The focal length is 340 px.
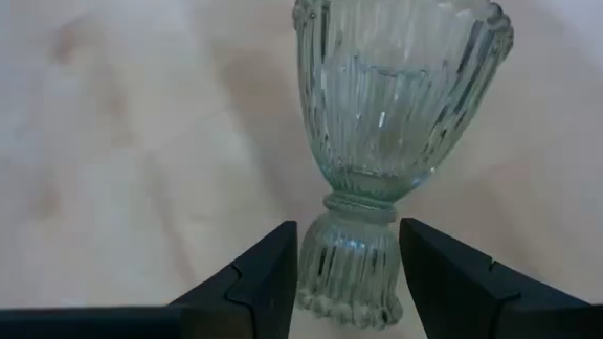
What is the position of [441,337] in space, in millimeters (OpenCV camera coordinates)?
(33, 40, 78)

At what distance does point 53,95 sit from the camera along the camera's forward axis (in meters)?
0.182

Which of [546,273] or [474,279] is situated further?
[546,273]

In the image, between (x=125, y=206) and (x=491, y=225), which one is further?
(x=125, y=206)

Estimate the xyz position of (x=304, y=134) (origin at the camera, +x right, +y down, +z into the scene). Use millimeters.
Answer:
(1, -15, 145)

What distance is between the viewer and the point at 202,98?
0.161 m

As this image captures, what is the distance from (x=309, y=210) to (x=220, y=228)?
3.8cm

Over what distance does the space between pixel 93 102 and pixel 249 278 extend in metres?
0.154

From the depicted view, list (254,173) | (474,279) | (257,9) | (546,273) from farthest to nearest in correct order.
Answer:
1. (257,9)
2. (254,173)
3. (546,273)
4. (474,279)

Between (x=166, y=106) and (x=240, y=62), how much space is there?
0.041 m

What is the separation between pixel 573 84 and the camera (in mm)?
126

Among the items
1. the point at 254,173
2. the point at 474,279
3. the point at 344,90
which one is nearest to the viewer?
the point at 474,279

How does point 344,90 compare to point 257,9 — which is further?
point 257,9

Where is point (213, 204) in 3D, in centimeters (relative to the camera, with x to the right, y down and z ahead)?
(-3.8, 1.5, 14.6)

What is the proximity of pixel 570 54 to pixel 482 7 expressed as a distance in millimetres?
73

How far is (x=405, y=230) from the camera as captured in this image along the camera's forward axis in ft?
0.330

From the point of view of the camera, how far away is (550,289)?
60 mm

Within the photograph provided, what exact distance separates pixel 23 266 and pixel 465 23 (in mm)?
203

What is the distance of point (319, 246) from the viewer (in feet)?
0.322

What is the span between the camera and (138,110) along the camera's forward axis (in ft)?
0.550

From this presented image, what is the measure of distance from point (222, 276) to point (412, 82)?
0.217 feet

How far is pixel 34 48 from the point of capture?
195mm

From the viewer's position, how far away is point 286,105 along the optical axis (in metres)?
0.151
